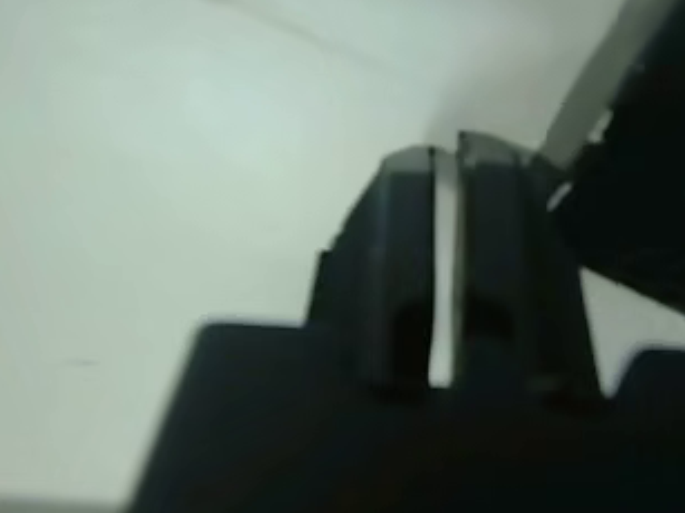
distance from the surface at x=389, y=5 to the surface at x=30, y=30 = 0.07 m.
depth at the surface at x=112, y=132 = 0.14 m.
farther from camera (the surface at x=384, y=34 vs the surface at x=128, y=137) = The surface at x=128, y=137.
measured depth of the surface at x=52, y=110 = 0.14 m.
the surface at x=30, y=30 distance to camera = 0.13 m.
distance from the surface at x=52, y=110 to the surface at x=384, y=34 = 0.07 m.
